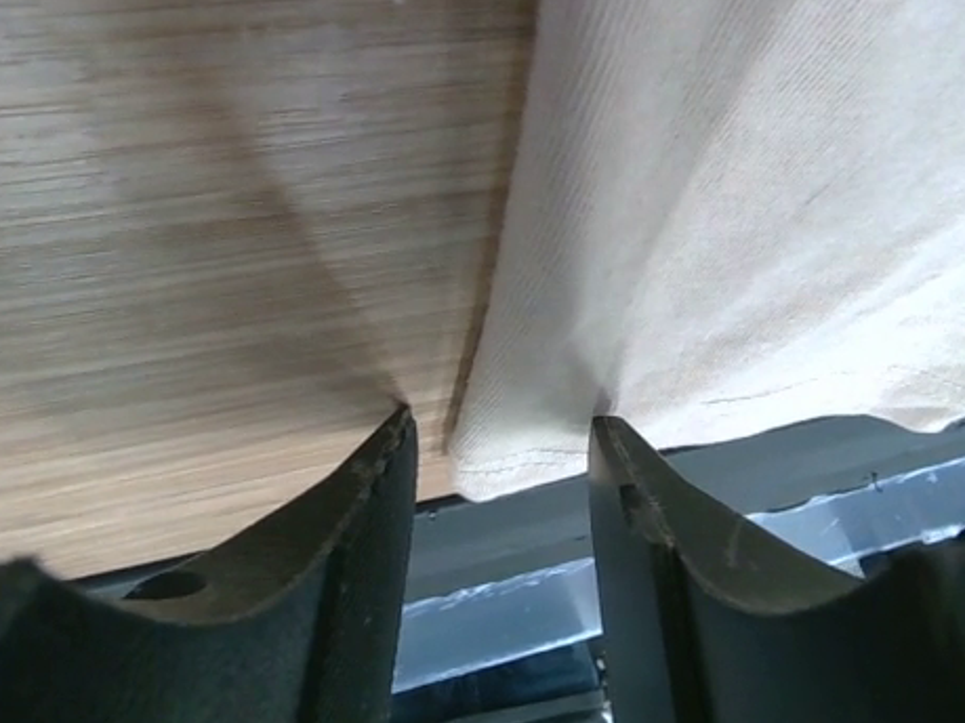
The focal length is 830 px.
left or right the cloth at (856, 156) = right
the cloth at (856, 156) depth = 0.102m
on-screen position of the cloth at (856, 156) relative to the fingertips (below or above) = above
